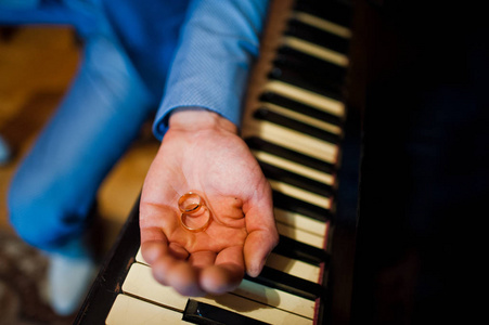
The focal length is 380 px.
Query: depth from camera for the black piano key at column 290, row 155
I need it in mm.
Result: 415 mm
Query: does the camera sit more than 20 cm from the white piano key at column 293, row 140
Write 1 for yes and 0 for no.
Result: 1
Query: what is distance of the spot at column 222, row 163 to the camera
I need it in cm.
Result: 35.3 cm
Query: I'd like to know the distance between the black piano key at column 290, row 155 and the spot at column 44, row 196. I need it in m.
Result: 0.302 m
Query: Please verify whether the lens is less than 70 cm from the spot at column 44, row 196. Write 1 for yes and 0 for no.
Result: 1
